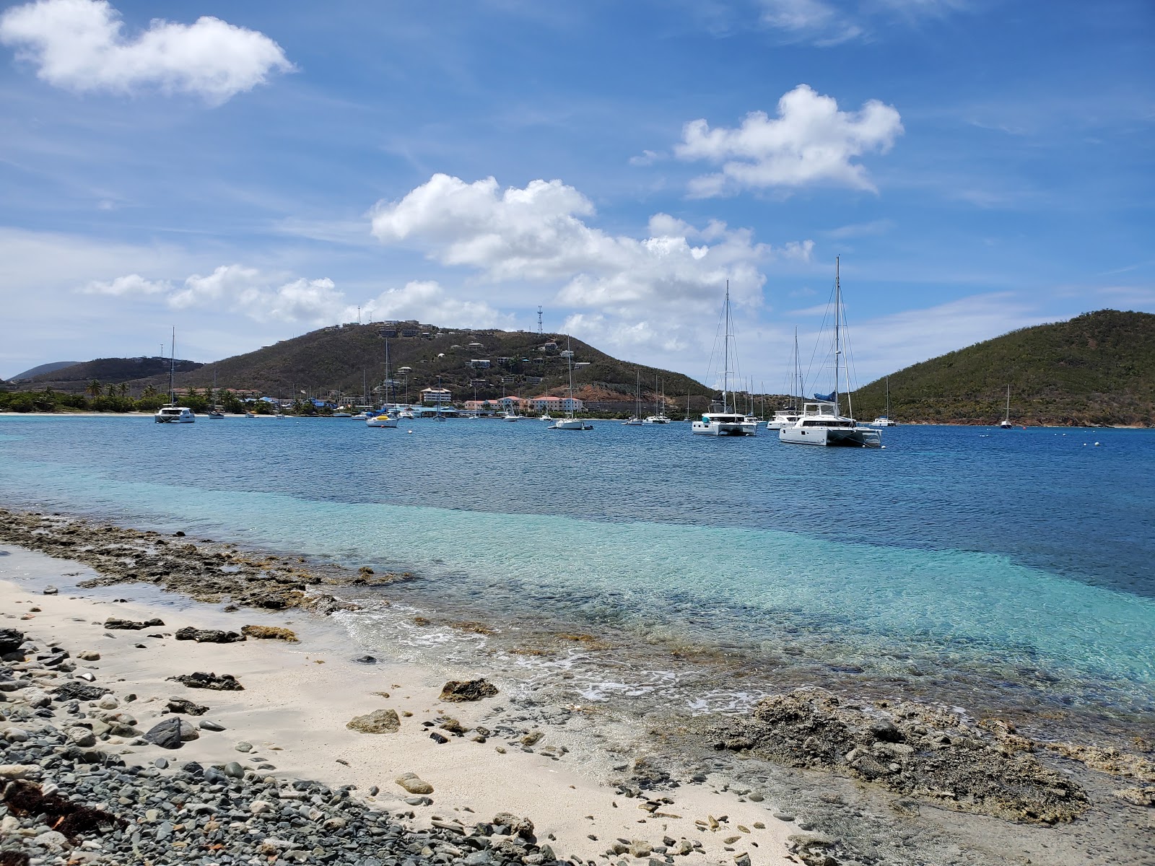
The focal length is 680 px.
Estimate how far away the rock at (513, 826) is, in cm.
527.7
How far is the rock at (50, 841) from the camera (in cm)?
431.2
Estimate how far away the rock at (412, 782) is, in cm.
587.9
